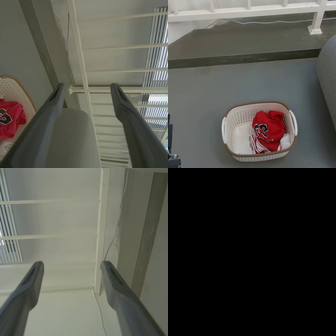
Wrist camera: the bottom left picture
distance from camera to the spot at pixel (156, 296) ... 78.1 centimetres
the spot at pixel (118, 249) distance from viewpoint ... 108.0 centimetres
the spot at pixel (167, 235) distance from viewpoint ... 67.7 centimetres
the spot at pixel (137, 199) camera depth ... 77.5 centimetres
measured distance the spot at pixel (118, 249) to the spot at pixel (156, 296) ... 40.7 centimetres
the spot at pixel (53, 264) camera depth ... 106.8 centimetres
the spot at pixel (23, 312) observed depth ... 7.1 centimetres
